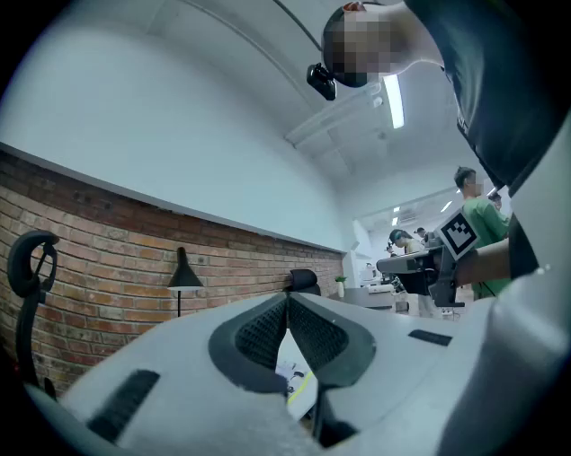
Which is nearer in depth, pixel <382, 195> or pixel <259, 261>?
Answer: pixel <259, 261>
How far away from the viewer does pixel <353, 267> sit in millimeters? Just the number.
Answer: 2516
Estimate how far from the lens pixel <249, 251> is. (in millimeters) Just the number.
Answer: 967
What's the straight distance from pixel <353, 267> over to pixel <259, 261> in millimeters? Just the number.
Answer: 2243
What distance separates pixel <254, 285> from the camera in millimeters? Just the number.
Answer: 920
